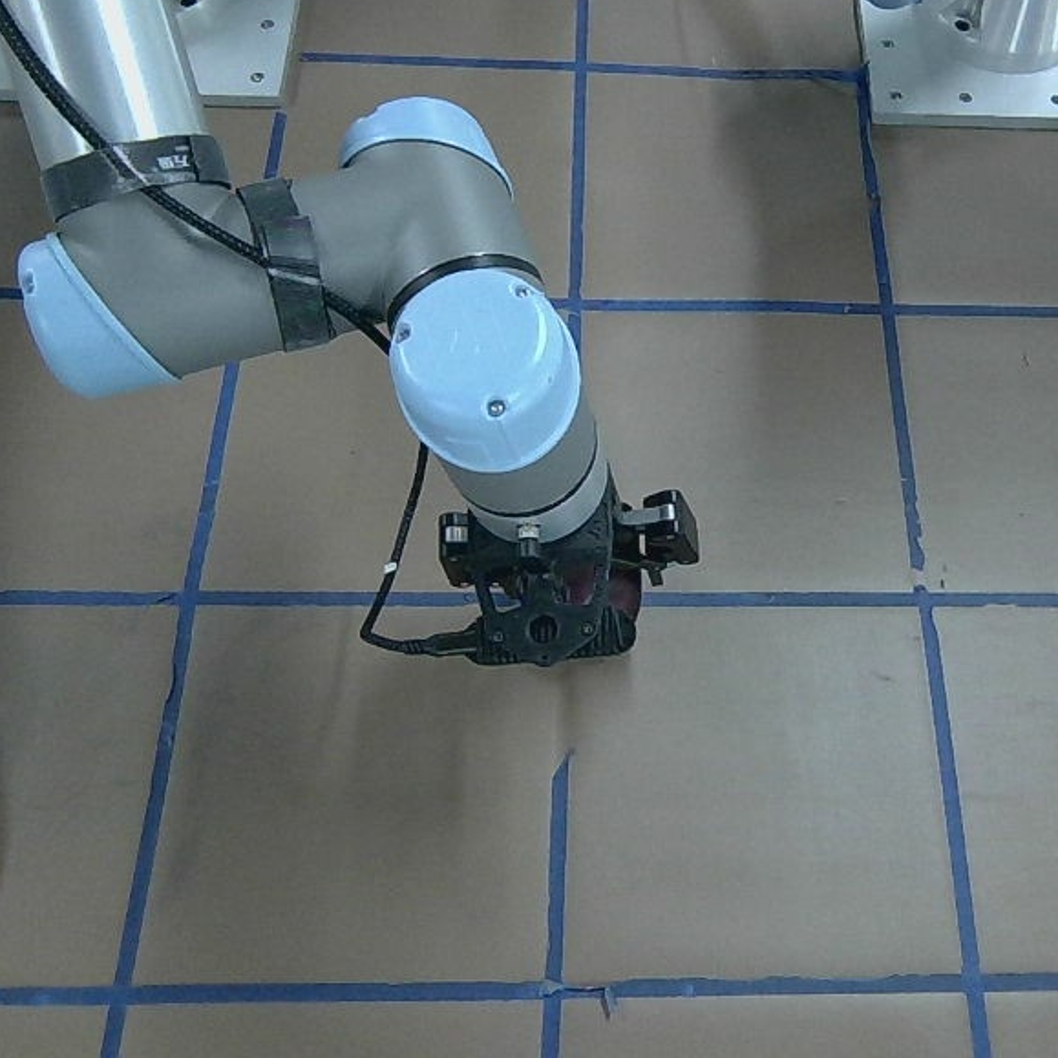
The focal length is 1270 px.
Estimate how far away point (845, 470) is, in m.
0.91
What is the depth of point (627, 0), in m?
1.14
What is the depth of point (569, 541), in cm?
66.1
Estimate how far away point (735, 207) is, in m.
1.03
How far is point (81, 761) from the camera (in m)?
0.79
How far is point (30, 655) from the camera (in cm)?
82.0
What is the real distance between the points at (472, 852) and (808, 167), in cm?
59.1
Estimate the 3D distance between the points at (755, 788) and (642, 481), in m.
0.23
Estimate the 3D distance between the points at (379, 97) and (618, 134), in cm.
20.3
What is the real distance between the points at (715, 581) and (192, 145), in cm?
44.9
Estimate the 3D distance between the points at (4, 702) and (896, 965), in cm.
57.2
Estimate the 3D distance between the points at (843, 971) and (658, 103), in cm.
68.8
